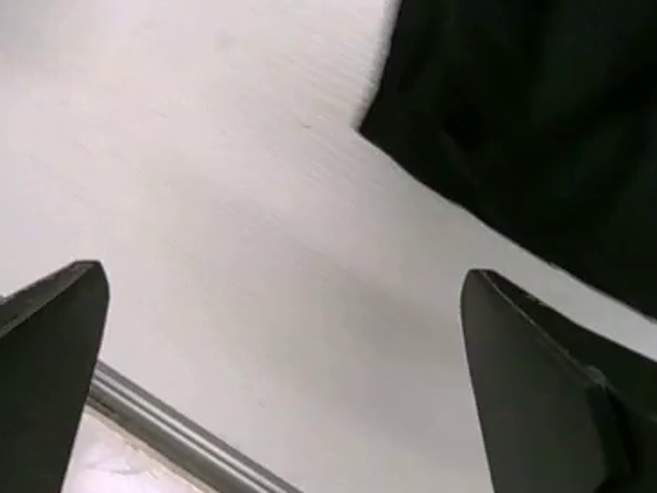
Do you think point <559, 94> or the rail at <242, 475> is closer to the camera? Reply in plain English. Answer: Point <559, 94>, by the look of it.
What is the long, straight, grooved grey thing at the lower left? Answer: A metal rail or edge trim
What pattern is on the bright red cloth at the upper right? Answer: The cloth at the upper right is not bright red but black, and it shows no clear pattern.
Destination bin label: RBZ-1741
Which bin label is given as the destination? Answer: The destination bin label is RBZ-1741.
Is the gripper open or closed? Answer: The gripper is open, with its two fingers wide apart.
